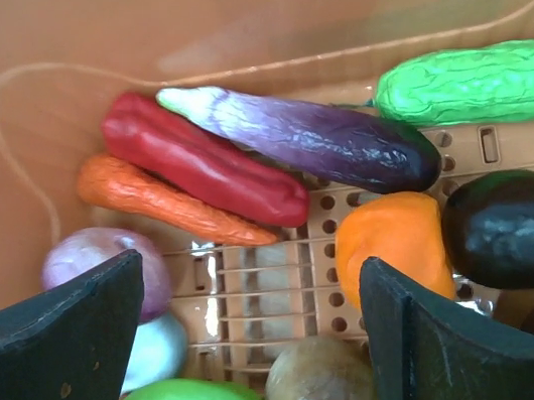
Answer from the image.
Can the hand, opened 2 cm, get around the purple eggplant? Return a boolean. False
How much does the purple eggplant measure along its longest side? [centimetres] 17.4
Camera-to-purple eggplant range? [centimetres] 24.2
